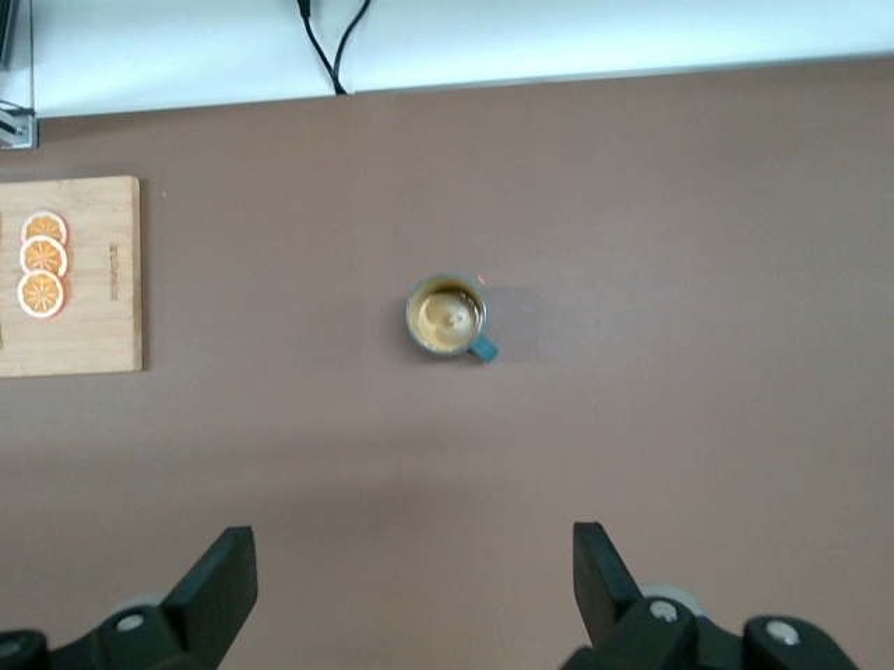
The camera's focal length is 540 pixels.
Q: Determine whether the cup near 444,306 is narrower than 50 millimeters. Return a boolean.
A: false
Q: Please report the distance between the lens and the cup near 444,306. Measure in millimetres.
A: 634
